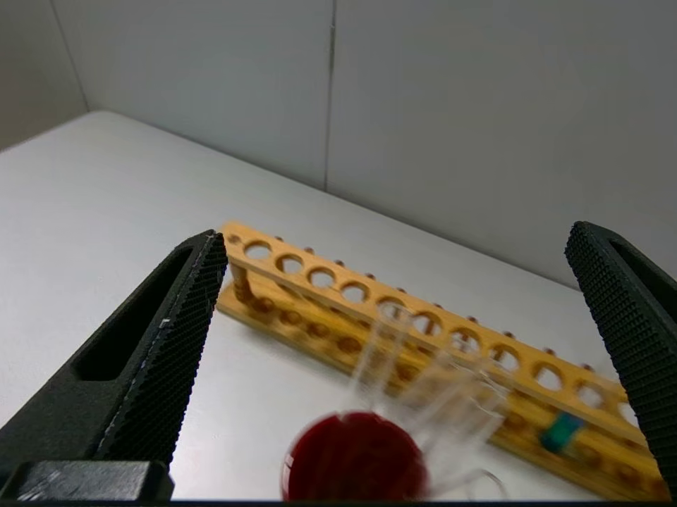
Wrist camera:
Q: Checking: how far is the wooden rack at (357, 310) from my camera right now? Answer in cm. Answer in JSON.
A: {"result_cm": 33.5}
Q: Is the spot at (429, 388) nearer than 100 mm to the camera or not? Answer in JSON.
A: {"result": false}
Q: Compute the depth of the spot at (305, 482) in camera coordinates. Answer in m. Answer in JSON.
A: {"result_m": 0.263}
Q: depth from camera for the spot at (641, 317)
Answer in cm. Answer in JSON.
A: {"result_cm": 8.9}
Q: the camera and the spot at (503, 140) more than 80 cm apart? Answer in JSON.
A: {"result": false}
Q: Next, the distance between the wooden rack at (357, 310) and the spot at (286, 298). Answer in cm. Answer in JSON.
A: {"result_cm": 11.6}
